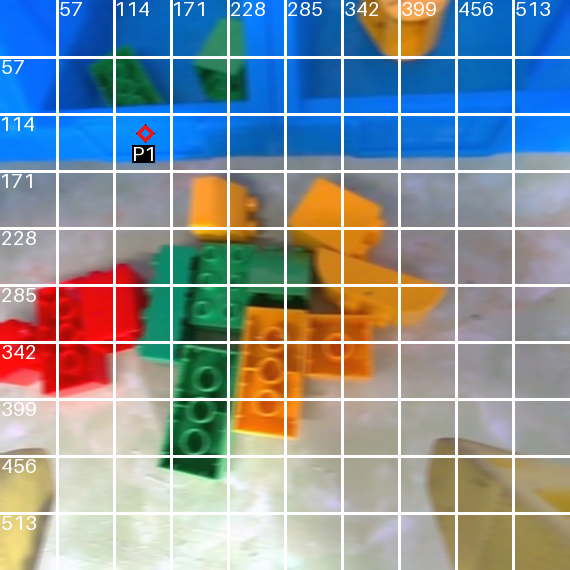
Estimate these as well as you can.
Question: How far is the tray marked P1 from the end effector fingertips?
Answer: 21.6 cm

